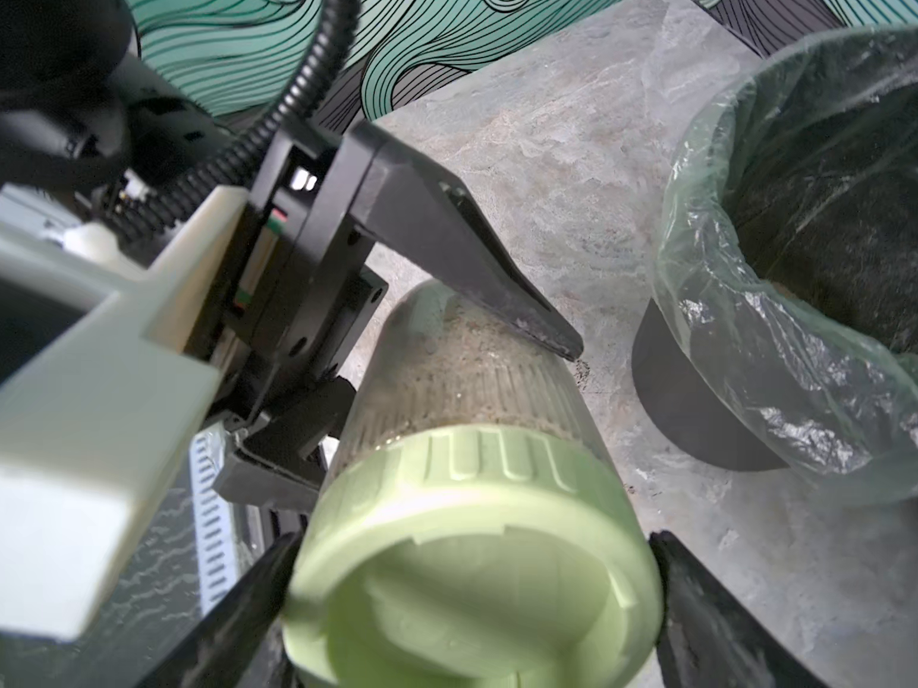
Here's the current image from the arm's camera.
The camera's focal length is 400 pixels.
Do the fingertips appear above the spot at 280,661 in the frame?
Yes.
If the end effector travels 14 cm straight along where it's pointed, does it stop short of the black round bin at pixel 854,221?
Yes.
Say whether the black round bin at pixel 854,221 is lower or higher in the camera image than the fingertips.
Higher.
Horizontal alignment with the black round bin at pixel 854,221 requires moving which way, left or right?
Right.
